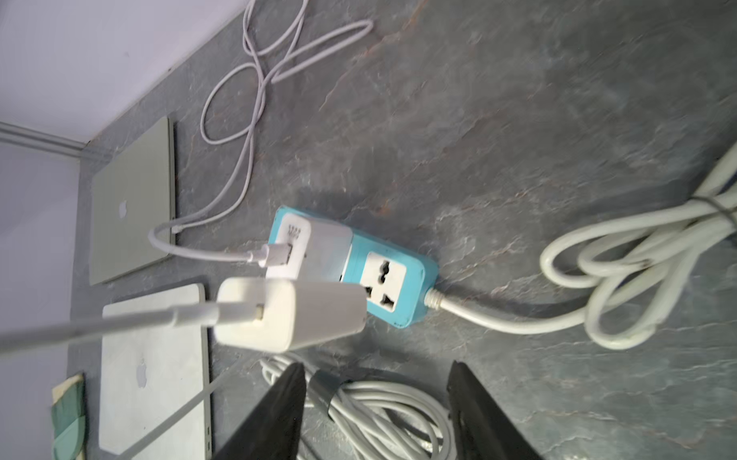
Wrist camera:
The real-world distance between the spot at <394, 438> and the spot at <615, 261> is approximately 0.166 meters.
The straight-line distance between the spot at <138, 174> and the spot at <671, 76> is 0.641 meters.
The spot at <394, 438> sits 0.180 meters from the camera.
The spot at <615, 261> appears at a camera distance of 0.143 meters.
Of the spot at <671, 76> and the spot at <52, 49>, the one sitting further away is the spot at <52, 49>.
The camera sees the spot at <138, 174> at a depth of 0.461 meters.
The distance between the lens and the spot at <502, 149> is 0.194 meters.
